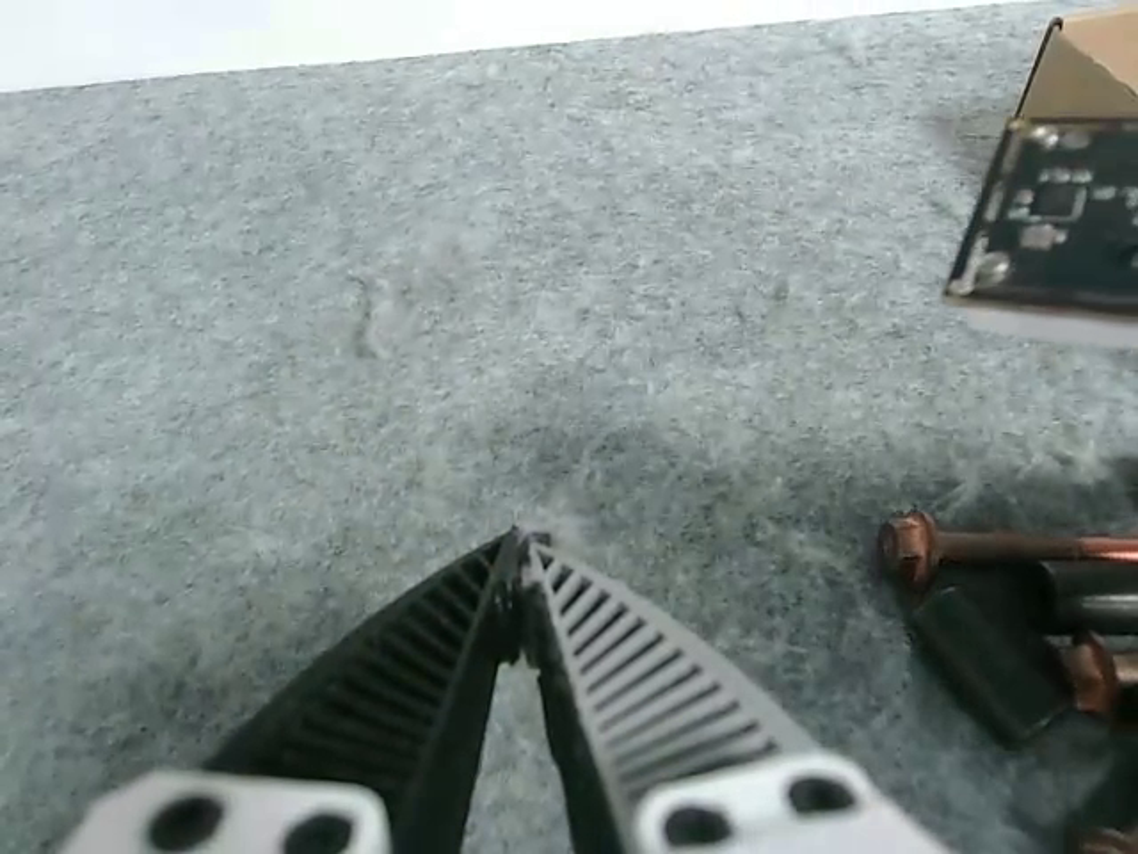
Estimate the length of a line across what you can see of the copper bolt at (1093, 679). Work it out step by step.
Physical size ≈ 1.4 cm
Endpoints: (1081, 708), (1107, 650)
Size in pixels = sqrt((1107 - 1081)^2 + (708 - 650)^2) = 64 px
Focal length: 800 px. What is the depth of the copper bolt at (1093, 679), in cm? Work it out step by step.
Depth = focal length * physical size / size in pixels = 800 * 1.4 / 64 = 17.5 cm
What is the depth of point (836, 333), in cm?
26.3
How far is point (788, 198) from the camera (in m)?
0.31
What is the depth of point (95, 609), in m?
0.22
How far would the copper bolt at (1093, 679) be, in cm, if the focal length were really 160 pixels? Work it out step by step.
Depth = focal length * physical size / size in pixels = 160 * 1.4 / 64 = 3.5 cm
